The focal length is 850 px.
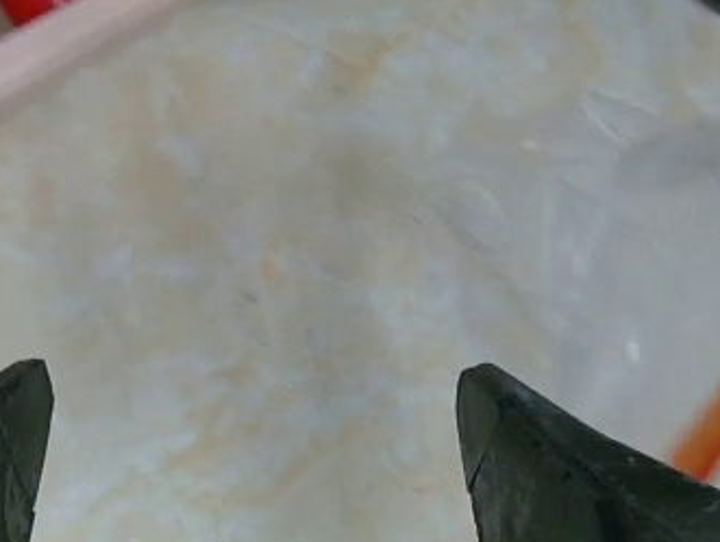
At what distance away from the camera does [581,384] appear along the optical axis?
501mm

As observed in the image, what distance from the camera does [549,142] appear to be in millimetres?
515

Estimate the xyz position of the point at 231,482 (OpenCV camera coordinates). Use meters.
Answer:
(-0.061, 0.100, 0.398)

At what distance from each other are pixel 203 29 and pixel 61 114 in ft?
0.284

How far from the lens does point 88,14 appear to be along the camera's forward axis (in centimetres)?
24.9

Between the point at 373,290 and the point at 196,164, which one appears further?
the point at 373,290

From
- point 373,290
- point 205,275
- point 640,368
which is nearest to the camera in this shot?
point 205,275

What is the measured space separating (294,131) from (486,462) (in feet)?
1.067

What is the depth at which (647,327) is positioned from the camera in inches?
20.81

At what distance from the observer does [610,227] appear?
1.727 ft

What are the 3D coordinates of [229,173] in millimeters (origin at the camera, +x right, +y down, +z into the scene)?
(-66, -49, 420)

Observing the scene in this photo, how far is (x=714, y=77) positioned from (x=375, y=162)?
0.264m

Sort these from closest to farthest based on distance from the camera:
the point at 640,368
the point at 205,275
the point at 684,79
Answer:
the point at 205,275, the point at 640,368, the point at 684,79

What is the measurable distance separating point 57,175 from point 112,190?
2.6cm

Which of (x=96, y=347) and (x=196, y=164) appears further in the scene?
(x=196, y=164)

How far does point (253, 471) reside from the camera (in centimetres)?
40.4

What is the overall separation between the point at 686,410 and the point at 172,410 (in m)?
0.315

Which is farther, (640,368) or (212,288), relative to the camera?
(640,368)

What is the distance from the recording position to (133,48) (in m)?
0.406

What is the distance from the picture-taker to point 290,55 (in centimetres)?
44.5

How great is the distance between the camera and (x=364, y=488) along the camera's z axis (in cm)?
42.9

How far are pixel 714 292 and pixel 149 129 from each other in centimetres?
36.5

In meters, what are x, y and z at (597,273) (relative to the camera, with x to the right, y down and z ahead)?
(0.136, 0.001, 0.517)
